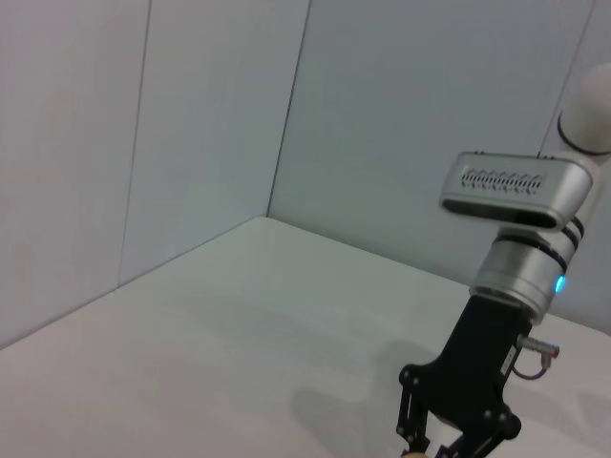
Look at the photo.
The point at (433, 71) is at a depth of 85.3 cm.
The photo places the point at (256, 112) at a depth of 82.6 cm.
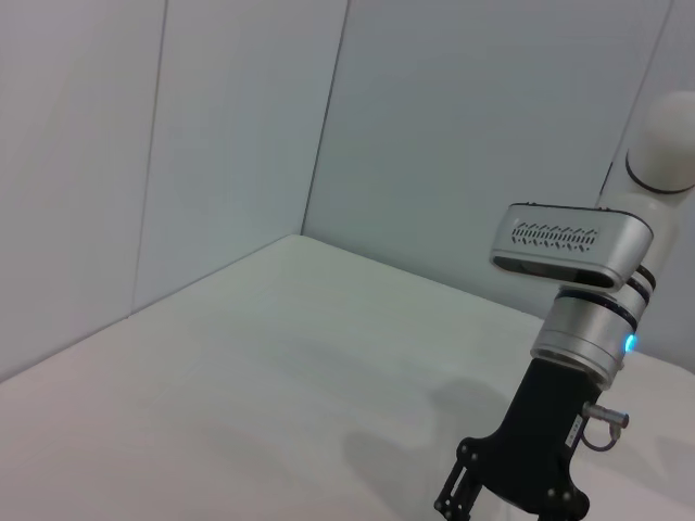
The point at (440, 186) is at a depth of 91.5 cm.
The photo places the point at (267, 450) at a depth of 53.6 cm.
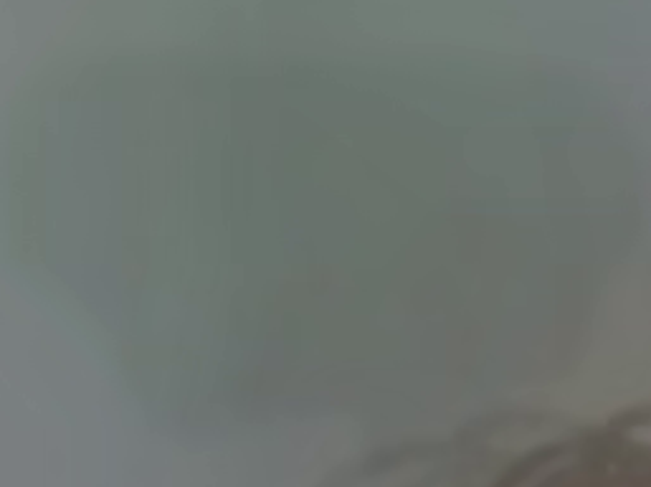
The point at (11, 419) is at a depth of 18.1 cm.
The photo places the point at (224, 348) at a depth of 20.4 cm.
